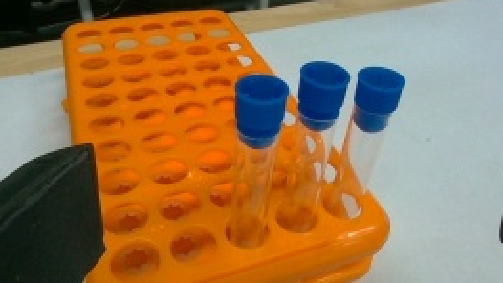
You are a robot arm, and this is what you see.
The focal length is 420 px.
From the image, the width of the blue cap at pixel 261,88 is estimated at 14 mm.
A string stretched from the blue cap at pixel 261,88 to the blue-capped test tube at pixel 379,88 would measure 42 mm.
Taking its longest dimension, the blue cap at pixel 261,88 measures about 22 mm.
